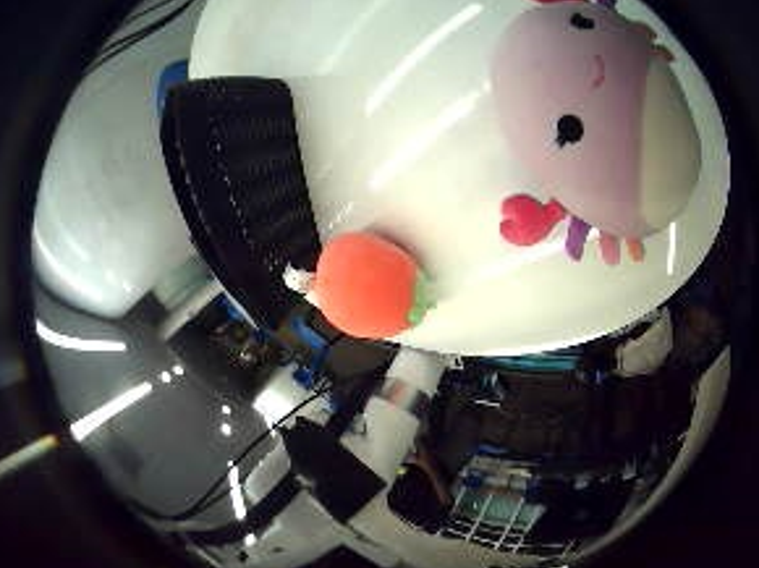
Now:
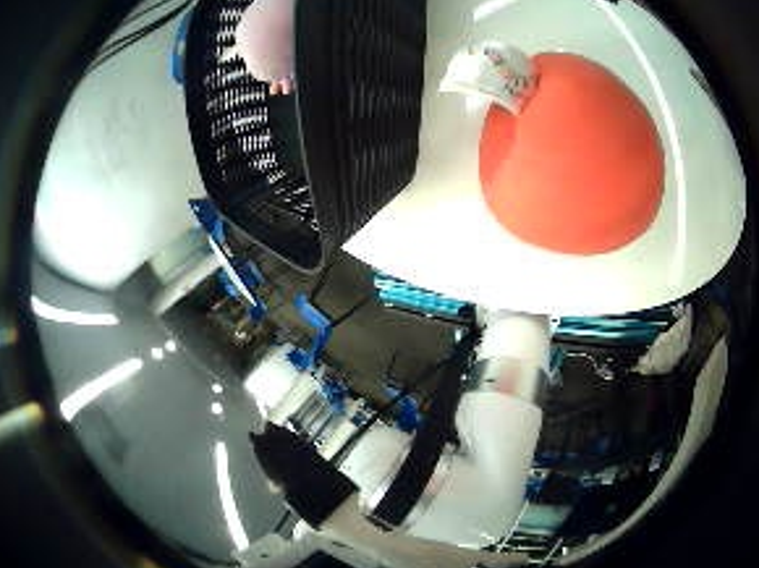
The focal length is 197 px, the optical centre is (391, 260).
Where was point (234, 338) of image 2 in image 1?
[239, 360]
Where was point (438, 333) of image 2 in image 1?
hidden
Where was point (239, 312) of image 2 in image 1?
[243, 335]
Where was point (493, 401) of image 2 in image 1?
[382, 405]
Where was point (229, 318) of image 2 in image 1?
[233, 340]
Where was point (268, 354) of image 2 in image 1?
[273, 374]
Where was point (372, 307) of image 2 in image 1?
hidden
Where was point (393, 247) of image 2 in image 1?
hidden
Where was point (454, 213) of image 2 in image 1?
hidden
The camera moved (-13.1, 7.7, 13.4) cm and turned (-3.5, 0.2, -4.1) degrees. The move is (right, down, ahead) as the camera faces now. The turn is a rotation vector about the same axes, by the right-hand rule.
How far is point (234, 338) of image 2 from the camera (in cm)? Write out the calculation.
Match in image 1: (239, 360)
Lens distortion: too large to triangulate
Depth ≈ 475.5 cm
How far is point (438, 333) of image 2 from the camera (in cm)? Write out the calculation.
Match in image 1: hidden, so can't triangulate
Depth ≈ 167.5 cm
